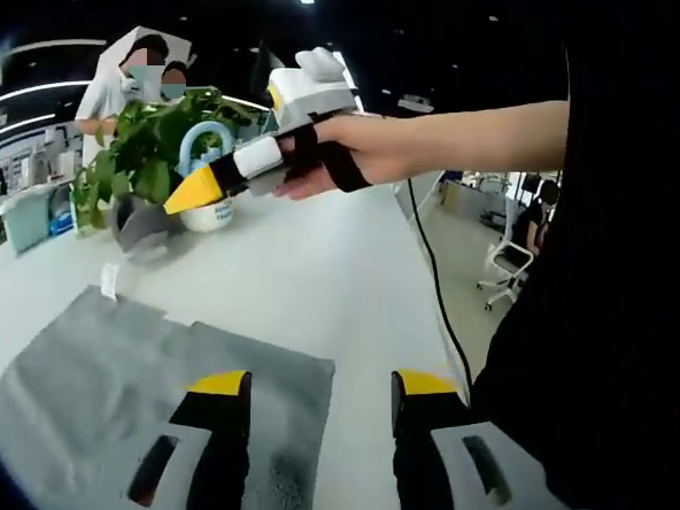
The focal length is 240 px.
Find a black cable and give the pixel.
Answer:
[437, 283]

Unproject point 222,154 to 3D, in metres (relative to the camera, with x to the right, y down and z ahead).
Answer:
(-0.227, -0.198, 0.406)

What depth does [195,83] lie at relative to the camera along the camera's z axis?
2.713 m

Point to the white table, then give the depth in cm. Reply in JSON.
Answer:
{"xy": [319, 271], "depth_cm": 34.6}

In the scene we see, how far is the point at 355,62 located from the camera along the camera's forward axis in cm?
303.3

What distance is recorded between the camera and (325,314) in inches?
10.35

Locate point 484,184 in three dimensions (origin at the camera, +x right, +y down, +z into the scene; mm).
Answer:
(3376, -1667, 4798)

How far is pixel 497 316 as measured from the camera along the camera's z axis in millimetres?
1643

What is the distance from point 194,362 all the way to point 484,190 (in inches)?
237.93

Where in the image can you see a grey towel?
[125,387]

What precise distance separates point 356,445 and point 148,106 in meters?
0.578

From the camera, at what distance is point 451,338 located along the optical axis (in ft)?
0.823

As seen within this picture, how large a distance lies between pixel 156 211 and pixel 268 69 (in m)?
1.424

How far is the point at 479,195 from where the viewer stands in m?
4.686

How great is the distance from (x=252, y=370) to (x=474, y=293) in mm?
2210

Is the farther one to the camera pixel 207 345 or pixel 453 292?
pixel 453 292

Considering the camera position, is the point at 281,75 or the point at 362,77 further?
the point at 362,77

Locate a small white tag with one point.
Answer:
[110,280]

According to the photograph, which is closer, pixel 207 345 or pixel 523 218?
pixel 207 345

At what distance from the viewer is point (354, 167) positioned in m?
0.215

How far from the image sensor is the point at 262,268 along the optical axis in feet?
1.084
